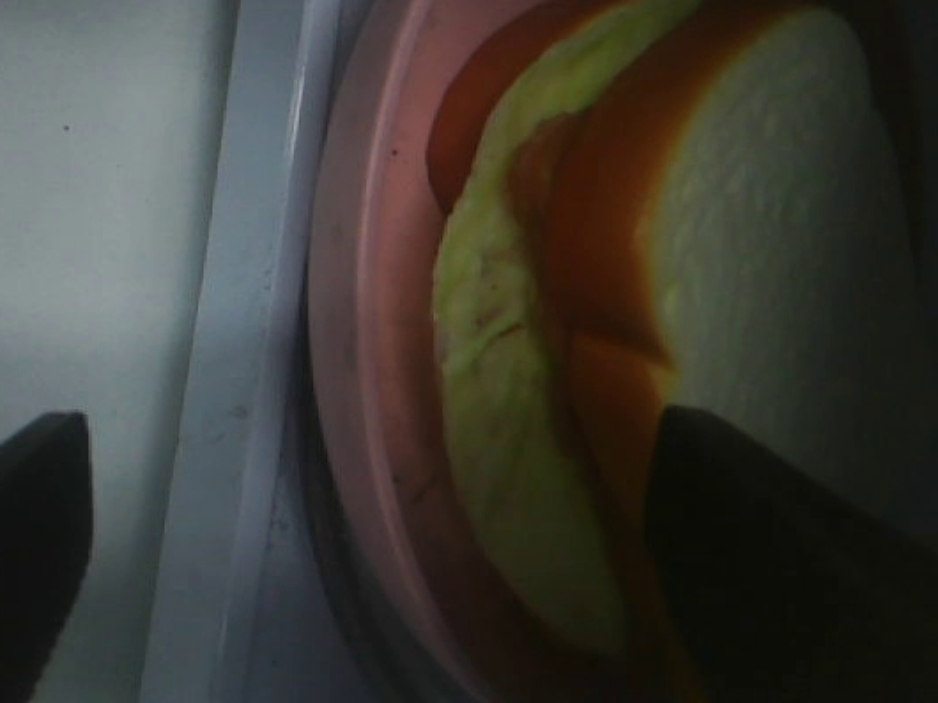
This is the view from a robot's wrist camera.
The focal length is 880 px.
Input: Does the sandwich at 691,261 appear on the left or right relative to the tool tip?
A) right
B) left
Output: A
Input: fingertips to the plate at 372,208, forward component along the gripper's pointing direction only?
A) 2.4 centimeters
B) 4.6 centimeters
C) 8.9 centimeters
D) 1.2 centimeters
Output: A
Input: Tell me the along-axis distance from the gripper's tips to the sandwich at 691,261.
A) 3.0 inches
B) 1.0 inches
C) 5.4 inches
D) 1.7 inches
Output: D
